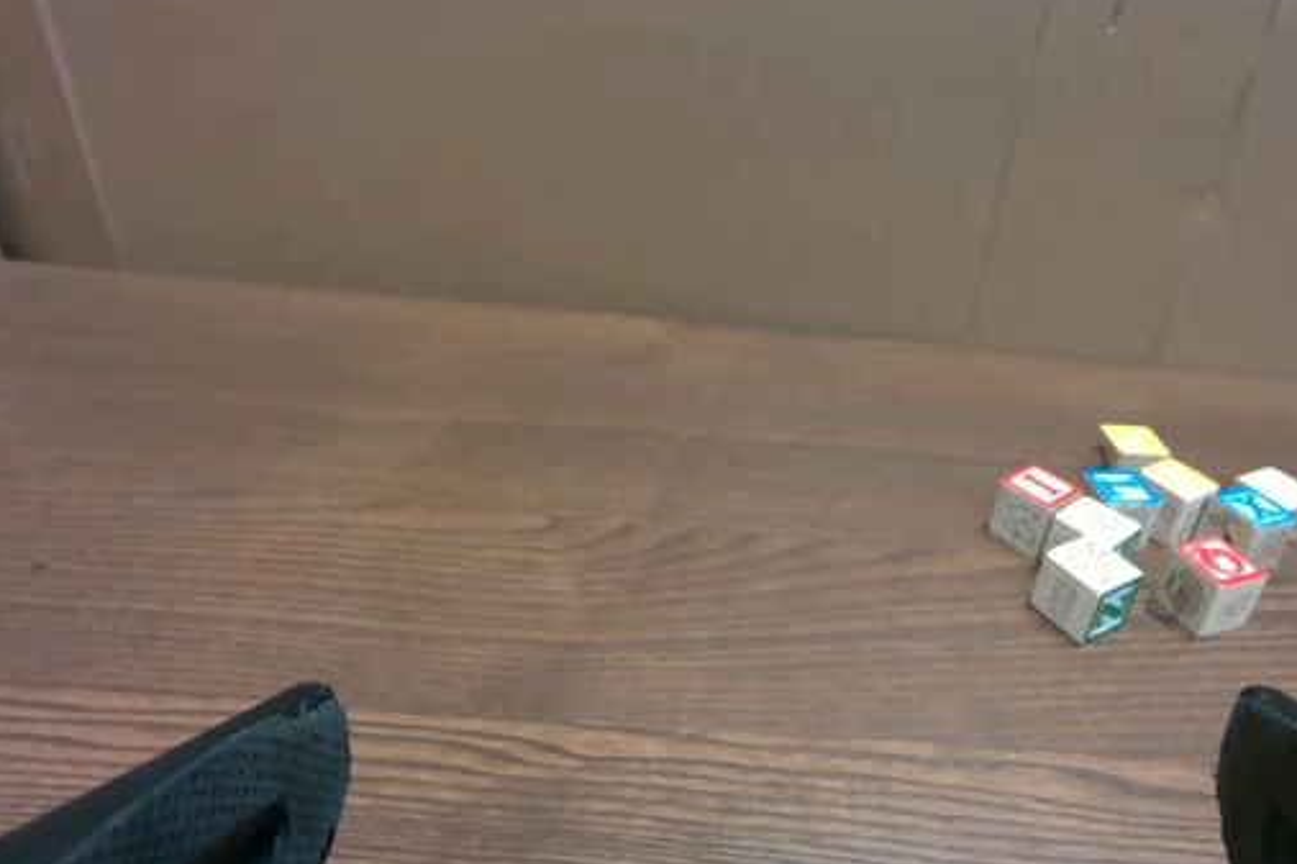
**Find the true width of the pale whitish block @ (1085, 590). Measure in centimetres.**
approx. 4.5 centimetres

**Roughly how far is the pale cube @ (1211, 585) from the pale whitish block @ (1085, 590) in the actual scene? Measure in centimetres.**
approx. 6.0 centimetres

**From where this photo was taken, how far away is the pale whitish block @ (1085, 590)? Measure in centimetres.**
approx. 34.8 centimetres

